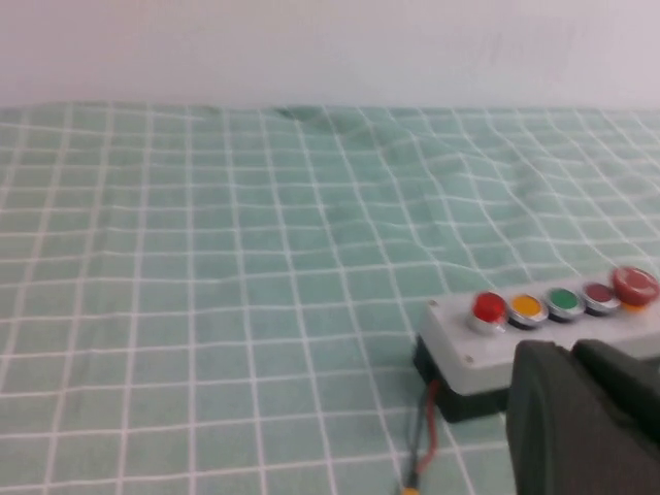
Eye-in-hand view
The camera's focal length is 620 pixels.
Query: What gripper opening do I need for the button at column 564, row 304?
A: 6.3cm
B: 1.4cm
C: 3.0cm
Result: C
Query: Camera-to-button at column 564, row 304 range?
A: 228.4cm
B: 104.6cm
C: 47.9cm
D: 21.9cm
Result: C
